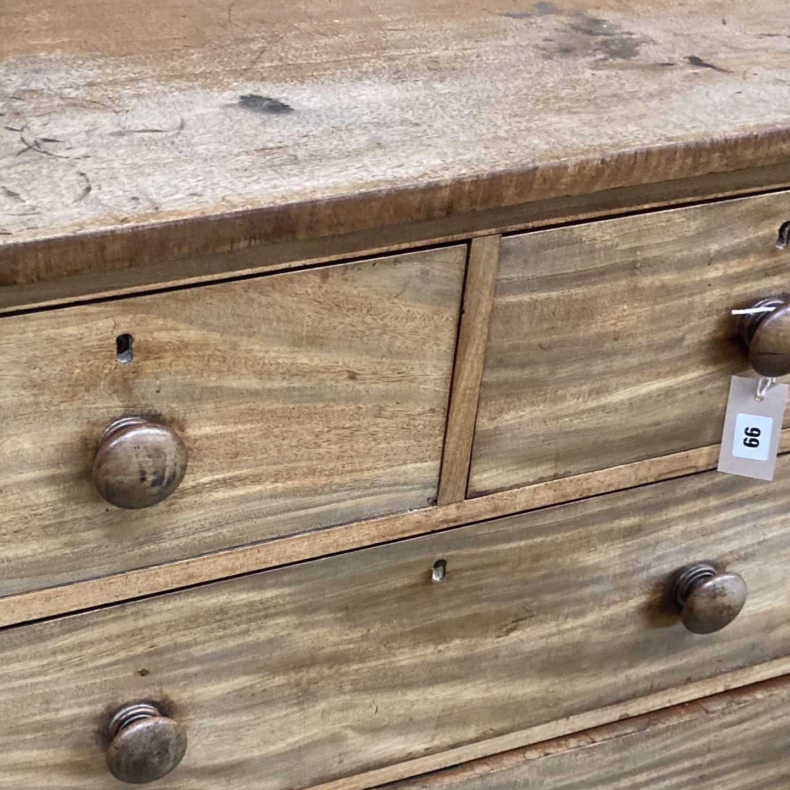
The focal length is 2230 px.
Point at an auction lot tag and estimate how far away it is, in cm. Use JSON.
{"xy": [752, 427], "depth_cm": 157.1}
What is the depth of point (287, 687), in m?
1.559
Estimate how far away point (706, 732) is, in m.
1.770
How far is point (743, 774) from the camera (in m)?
1.832
